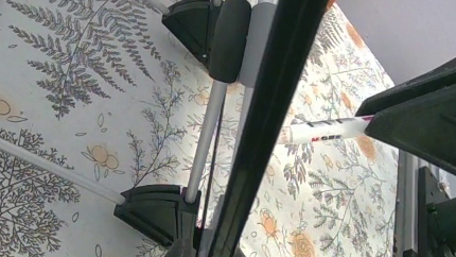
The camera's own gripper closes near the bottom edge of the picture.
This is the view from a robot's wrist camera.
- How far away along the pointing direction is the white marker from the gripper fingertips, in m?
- ~0.089 m
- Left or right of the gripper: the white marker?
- Right
